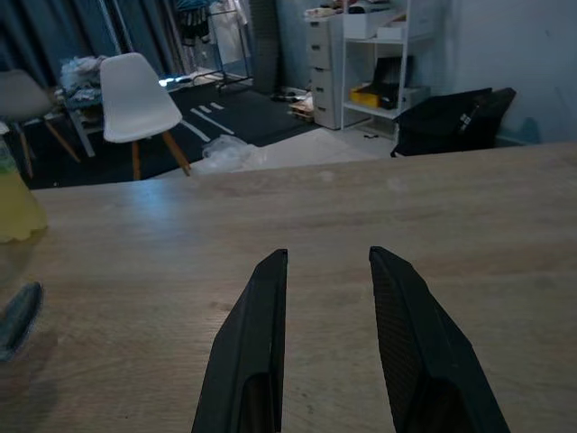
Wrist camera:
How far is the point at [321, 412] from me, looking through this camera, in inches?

7.6 inches.

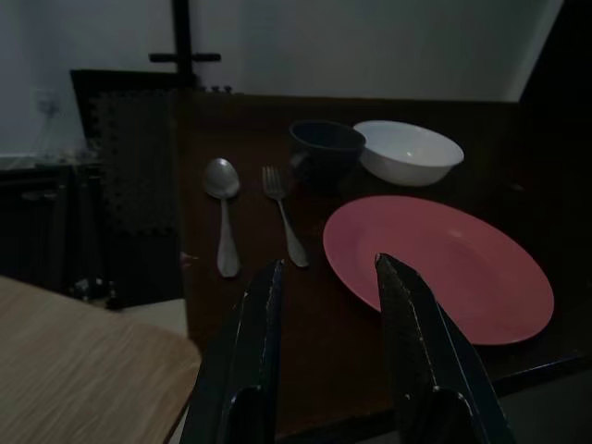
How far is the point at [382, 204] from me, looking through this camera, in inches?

16.9 inches.

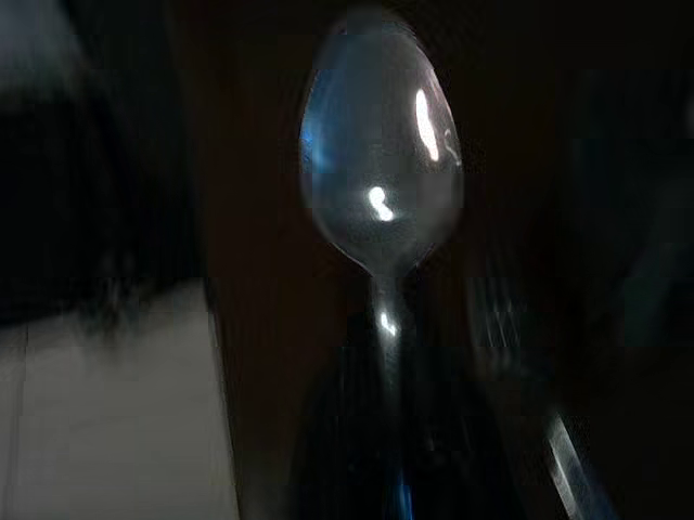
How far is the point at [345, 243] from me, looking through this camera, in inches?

4.5 inches.

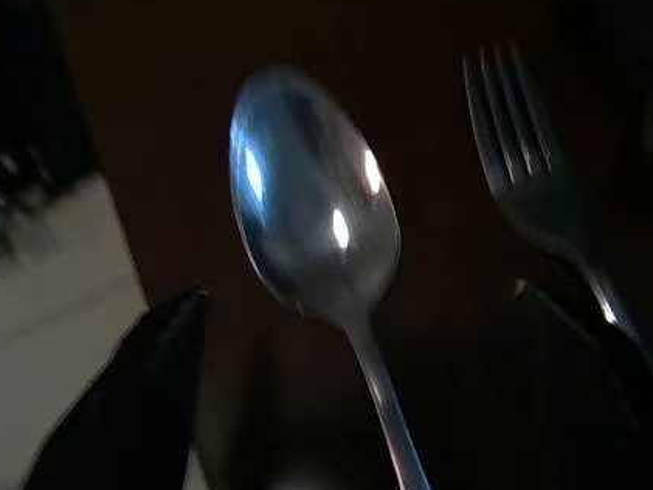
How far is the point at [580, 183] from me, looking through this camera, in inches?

6.7 inches.

